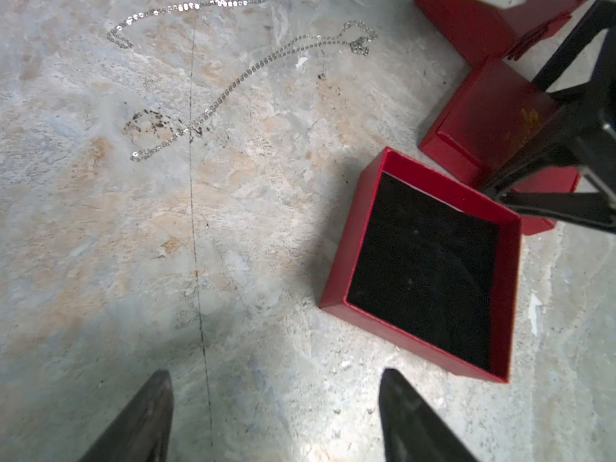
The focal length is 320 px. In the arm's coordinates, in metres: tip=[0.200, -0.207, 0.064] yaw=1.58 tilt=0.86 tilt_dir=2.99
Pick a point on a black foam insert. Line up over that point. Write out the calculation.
Black foam insert: at (423, 276)
Where the gripper would land: (252, 364)
Offset right in the image ≈ 0.091 m
Offset up in the image ≈ 0.039 m
Image right, in the arm's axes = (cos(yaw), sin(yaw)) = (cos(1.58), sin(1.58)) = (-0.009, 1.000)
Image up, in the arm's axes = (-sin(yaw), cos(yaw)) = (-1.000, -0.009)
Move = offset right × image right + offset up × image up = 0.091 × (-0.009, 1.000) + 0.039 × (-1.000, -0.009) = (-0.040, 0.091) m
Target = tip + move = (0.200, -0.207) + (-0.040, 0.091) = (0.160, -0.116) m
Length of the move = √((-0.040)² + 0.091²) = 0.099 m
Lined up to begin with (within 0.02 m)? 0.099 ≥ 0.02, so no
